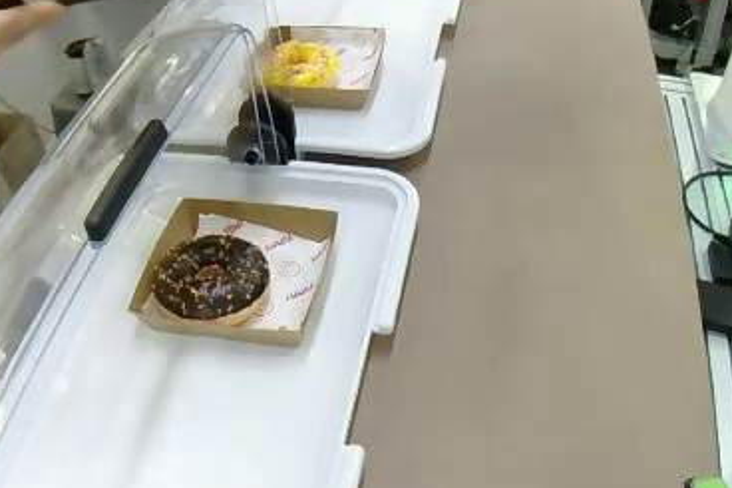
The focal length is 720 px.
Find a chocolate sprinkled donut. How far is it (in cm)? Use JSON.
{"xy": [211, 277], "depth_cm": 55.0}
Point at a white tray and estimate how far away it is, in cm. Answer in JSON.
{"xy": [132, 457], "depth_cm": 47.6}
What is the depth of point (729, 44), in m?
2.415
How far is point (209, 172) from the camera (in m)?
0.650
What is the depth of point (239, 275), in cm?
55.2
